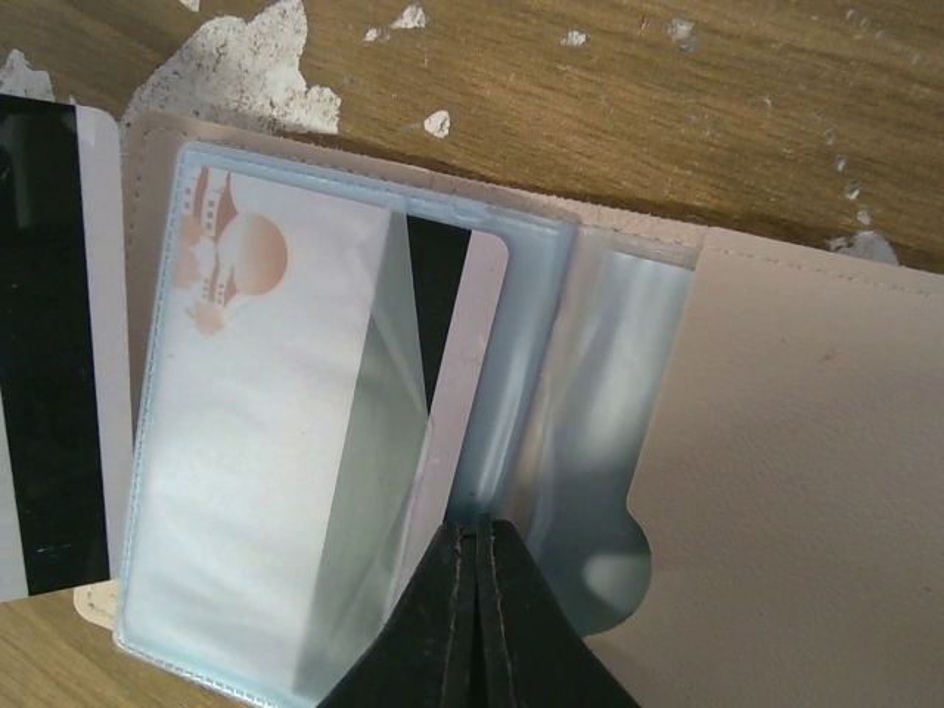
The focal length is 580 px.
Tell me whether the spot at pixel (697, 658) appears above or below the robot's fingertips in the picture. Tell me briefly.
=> The spot at pixel (697, 658) appears below the robot's fingertips in the picture.
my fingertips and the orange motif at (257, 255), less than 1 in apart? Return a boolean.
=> false
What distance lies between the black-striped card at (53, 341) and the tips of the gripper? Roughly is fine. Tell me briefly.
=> Distance is 3 in.
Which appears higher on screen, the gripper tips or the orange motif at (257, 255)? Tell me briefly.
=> In the picture, the orange motif at (257, 255) appears higher than the gripper tips.
